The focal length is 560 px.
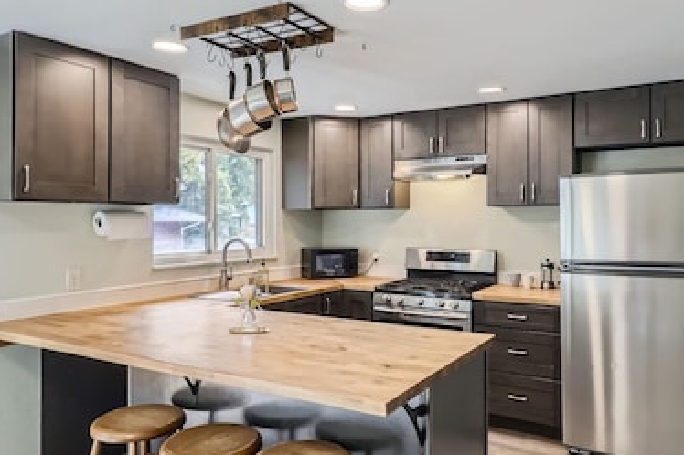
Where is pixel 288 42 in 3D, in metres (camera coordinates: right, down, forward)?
(-0.24, -0.83, 2.50)

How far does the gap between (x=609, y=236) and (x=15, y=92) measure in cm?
309

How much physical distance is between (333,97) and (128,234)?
1.59m

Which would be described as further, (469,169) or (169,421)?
(469,169)

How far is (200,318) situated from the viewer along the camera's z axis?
2.86 m

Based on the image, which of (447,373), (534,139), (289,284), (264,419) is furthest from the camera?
(289,284)

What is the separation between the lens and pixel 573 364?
10.6 feet

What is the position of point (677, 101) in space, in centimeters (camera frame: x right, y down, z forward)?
(201, -75, 321)

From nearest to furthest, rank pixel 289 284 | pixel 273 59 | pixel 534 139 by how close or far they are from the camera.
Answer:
pixel 273 59, pixel 534 139, pixel 289 284

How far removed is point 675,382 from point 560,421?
78 cm

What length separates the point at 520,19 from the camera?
225 centimetres

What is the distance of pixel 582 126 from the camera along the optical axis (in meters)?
3.56

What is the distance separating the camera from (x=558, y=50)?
2674 mm

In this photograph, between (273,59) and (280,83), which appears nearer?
(280,83)

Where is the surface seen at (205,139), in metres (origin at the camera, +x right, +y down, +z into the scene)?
(-0.96, -0.63, 4.04)

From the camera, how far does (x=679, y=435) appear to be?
9.56 ft

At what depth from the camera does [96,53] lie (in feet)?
9.50

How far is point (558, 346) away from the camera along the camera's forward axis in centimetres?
343

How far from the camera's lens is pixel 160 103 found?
325 centimetres

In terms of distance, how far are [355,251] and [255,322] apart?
237 cm

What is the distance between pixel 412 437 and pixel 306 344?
560mm

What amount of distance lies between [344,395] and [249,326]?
1.01 m

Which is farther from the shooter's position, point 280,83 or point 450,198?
point 450,198
